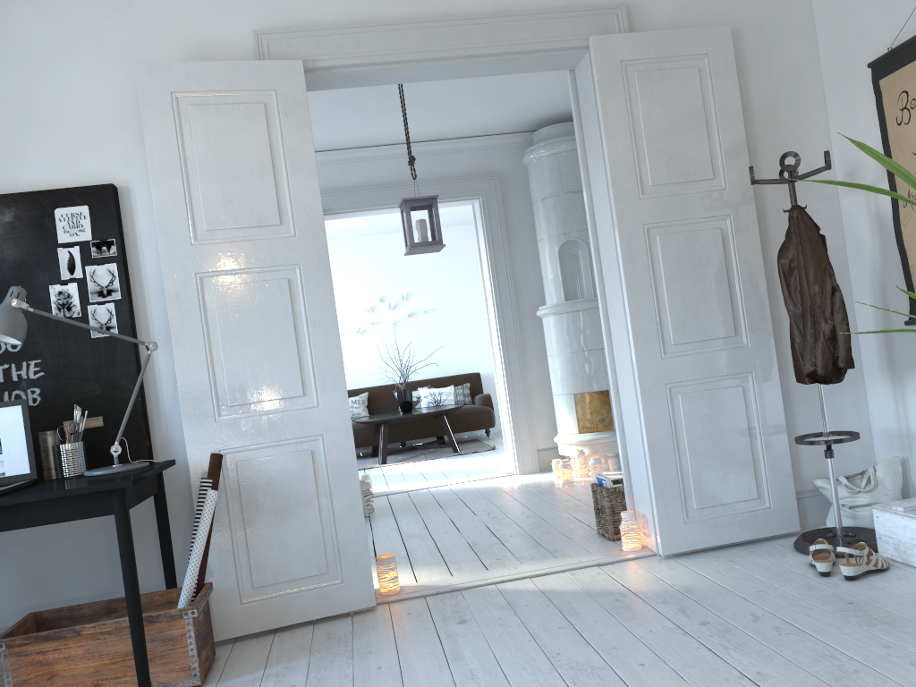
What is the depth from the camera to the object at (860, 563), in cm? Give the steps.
Opposite edges: (840, 568), (886, 558)
Actual size across the line of sight ~ 17.8 cm
Apparent size = sqrt((886 - 840)**2 + (568 - 558)**2) = 47 px
Focal length ~ 790 px
Distance = focal length * actual size / apparent size = 790 * 17.8 / 47 = 299.2 cm
